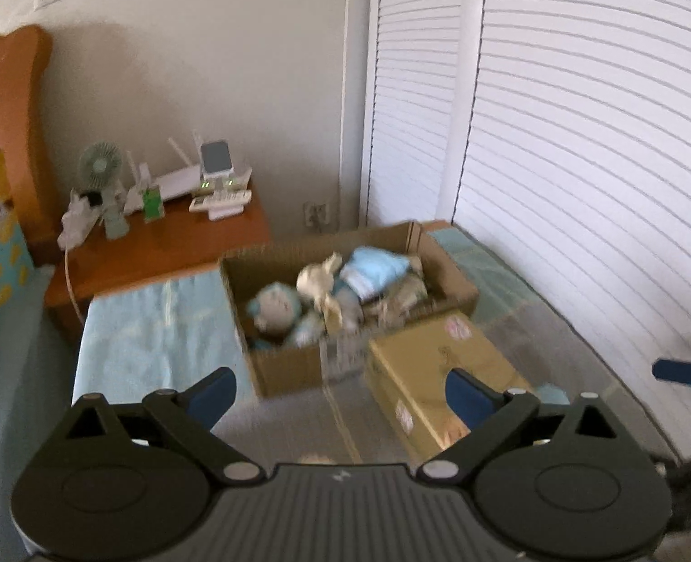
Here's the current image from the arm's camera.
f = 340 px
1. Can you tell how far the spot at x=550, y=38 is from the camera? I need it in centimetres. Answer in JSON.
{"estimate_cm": 27.8}
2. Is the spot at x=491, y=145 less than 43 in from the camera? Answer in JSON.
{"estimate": true}
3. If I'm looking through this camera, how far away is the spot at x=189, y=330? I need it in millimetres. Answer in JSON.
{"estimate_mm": 339}
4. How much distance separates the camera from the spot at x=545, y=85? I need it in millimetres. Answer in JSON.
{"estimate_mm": 318}
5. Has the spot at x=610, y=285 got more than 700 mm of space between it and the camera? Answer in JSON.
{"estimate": false}
